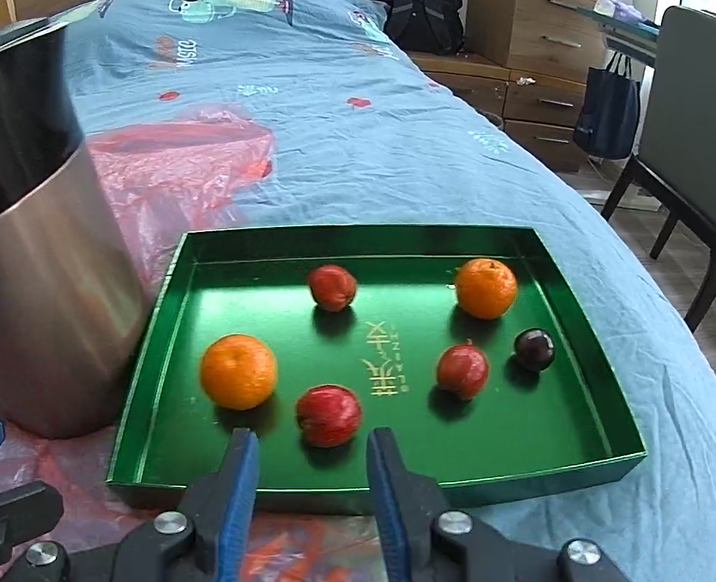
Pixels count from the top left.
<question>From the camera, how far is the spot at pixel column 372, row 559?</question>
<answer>It's 18 cm away.</answer>
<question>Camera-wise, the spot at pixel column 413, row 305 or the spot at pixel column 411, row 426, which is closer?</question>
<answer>That's the spot at pixel column 411, row 426.</answer>
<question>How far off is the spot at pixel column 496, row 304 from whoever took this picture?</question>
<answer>Its depth is about 30 cm.</answer>
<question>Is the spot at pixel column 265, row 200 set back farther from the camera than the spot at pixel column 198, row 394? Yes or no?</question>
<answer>Yes</answer>
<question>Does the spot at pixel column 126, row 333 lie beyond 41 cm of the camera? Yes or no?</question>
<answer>No</answer>
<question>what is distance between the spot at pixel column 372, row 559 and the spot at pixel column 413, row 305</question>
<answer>Around 19 cm.</answer>
